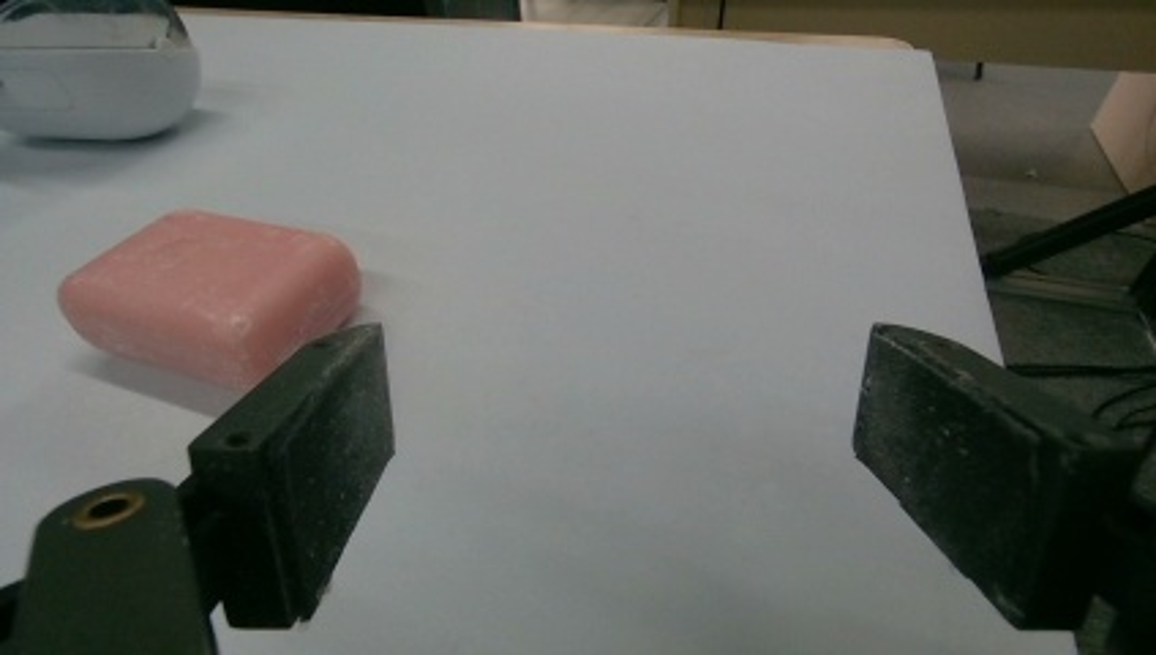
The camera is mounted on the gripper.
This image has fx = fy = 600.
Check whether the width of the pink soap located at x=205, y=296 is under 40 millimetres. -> no
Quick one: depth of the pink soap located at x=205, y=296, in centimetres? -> around 16.5 centimetres
